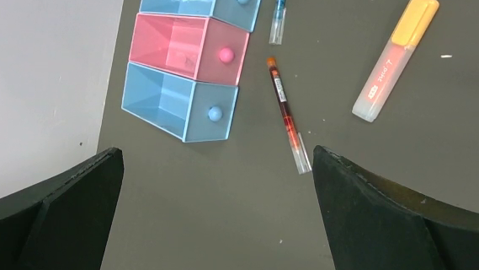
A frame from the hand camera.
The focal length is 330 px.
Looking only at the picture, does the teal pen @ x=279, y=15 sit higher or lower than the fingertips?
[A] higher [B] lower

A

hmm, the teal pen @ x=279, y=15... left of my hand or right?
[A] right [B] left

A

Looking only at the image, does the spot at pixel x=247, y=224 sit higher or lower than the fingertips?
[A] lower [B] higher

A

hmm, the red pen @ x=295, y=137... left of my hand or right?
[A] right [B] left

A

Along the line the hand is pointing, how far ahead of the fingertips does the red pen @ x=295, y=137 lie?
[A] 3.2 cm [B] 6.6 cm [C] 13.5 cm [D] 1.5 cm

C

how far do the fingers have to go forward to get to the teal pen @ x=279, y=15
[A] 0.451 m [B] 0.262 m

B

